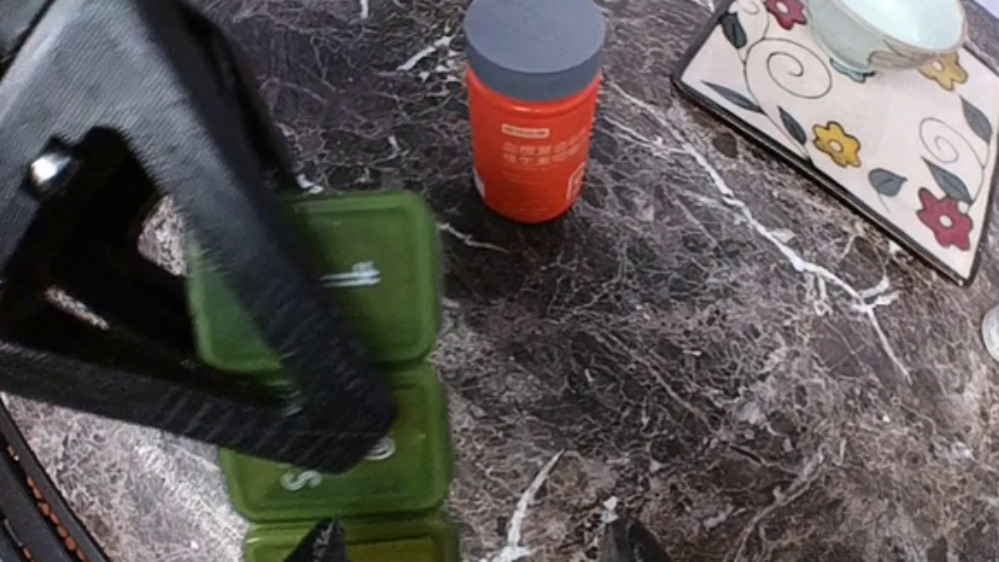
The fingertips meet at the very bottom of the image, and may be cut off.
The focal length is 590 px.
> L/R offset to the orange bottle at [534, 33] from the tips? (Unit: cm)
It comes to 2.0 cm to the right.
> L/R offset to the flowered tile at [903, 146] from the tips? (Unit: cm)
It comes to 25.9 cm to the right.
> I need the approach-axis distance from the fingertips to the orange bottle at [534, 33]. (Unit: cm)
14.9 cm ahead.
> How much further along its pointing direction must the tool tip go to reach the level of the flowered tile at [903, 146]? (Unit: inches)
Close to 9.0 in.
